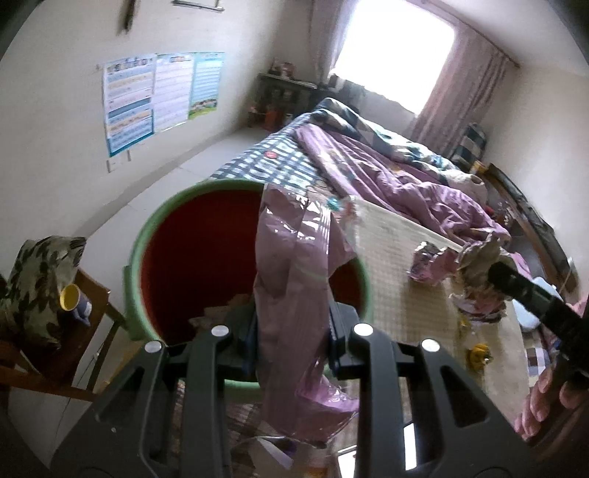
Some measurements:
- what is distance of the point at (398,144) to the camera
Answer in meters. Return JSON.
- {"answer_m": 1.528}
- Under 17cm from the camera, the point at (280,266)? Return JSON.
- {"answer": true}
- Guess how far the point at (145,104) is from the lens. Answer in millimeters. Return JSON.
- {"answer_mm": 1017}
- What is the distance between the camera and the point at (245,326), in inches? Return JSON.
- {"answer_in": 3.1}
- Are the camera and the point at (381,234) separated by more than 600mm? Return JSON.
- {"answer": false}
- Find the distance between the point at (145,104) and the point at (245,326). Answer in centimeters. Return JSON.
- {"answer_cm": 153.7}
